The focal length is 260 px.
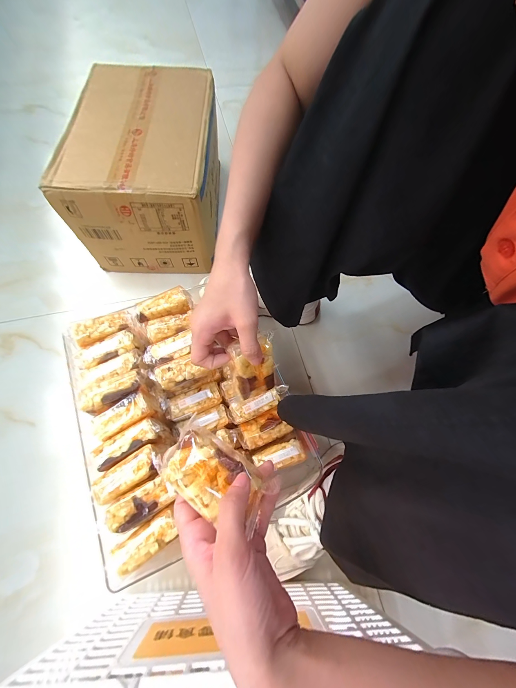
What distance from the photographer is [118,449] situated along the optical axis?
0.319 meters

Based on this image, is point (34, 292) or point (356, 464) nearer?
point (356, 464)

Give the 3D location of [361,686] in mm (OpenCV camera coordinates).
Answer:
(56, 186, 139)

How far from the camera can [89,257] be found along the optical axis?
23.34 inches

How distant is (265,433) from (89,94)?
717mm

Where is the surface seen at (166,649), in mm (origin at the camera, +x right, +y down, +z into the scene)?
(-87, 290, 243)

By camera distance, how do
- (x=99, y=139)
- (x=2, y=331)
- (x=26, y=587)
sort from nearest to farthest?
(x=26, y=587), (x=99, y=139), (x=2, y=331)

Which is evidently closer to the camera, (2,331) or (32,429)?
(32,429)

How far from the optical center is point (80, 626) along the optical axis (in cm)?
34.1

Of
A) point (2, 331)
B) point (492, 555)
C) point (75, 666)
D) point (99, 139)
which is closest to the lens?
point (492, 555)

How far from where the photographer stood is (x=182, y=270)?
0.583 meters

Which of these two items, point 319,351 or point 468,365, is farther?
point 319,351

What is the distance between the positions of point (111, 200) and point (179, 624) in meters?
0.584

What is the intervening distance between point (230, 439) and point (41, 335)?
457mm

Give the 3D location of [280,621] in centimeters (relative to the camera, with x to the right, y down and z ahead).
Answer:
(1.4, 17.6, 16.2)

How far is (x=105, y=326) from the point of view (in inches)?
14.61

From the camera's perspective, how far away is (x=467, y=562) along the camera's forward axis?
15.4 cm

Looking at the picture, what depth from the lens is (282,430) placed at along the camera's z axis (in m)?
0.388

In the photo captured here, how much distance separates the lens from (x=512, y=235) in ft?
0.550

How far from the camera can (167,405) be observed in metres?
0.374

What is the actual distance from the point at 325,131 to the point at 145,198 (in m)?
0.328

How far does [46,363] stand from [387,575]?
62.3 centimetres

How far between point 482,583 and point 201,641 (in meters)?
0.264
